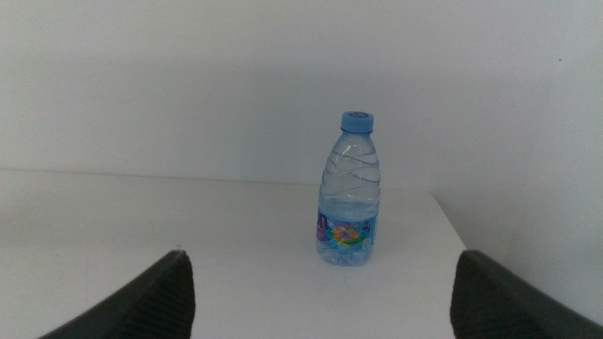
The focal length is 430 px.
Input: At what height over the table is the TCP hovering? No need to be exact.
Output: 210 millimeters
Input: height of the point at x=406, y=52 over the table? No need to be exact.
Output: 214 millimeters
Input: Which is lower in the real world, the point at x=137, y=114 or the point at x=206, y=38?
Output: the point at x=137, y=114
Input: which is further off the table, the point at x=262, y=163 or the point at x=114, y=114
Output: the point at x=114, y=114
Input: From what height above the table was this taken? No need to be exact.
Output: 284 millimeters
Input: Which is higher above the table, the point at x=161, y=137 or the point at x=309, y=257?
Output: the point at x=161, y=137
